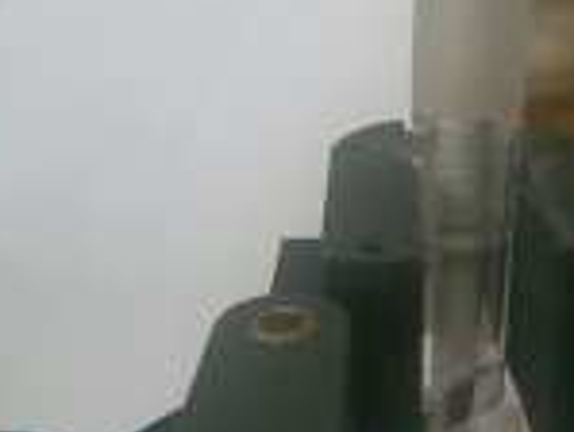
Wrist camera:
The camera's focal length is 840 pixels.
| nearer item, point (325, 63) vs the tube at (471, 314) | The tube at (471, 314) |
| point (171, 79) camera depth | 33 cm |
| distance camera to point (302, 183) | 27 cm |
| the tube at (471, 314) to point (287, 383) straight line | 4 cm |
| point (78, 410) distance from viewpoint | 25 cm |
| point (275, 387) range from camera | 7 cm |
